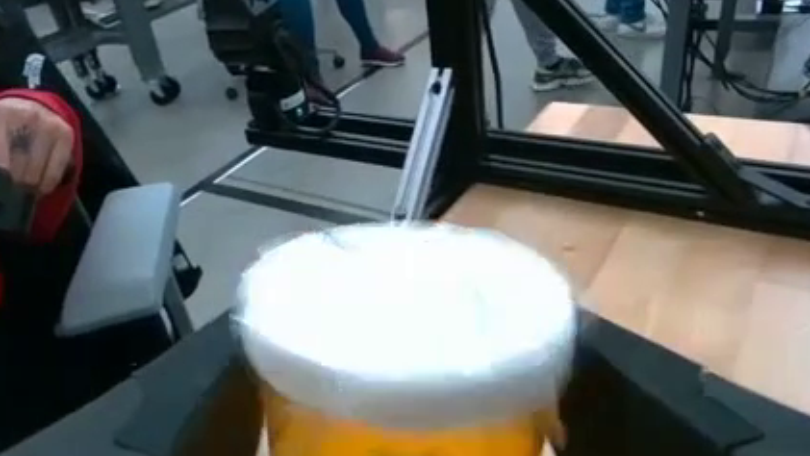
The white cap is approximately 4.7 cm in width.
